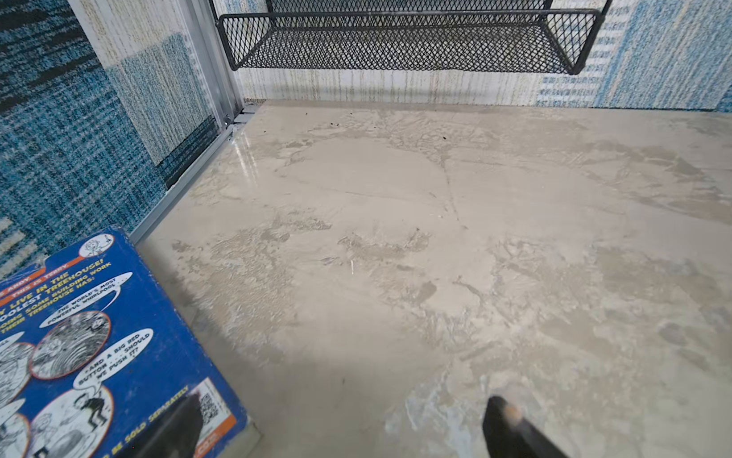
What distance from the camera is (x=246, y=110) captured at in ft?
1.46

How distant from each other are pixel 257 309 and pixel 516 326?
0.553 ft

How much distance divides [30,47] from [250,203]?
20.5 cm

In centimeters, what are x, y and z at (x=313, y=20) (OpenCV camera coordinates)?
(-6.6, -24.4, 35.4)

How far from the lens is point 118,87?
11.21 inches

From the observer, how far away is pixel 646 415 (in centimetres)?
16.8

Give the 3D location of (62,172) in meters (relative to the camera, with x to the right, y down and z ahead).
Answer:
(-0.272, -0.047, 0.244)

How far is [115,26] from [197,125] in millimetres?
147

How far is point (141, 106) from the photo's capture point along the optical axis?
316mm

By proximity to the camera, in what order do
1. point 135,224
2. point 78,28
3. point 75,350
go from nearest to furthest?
point 75,350
point 78,28
point 135,224

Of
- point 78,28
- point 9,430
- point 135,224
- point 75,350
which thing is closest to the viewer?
point 9,430

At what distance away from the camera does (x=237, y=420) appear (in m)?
0.14

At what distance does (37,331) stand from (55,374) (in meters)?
0.04

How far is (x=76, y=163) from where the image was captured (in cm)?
25.5

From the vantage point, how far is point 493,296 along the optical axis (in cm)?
21.1

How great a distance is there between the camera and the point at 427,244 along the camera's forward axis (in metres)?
0.24

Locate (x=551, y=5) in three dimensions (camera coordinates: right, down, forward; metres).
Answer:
(0.205, -0.234, 0.337)

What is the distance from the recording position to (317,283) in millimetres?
219

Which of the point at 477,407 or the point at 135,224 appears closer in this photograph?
the point at 477,407

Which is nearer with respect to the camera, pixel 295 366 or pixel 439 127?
pixel 295 366

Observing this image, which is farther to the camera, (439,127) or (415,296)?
(439,127)

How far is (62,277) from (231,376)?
137 millimetres

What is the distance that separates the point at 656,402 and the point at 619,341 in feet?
0.10
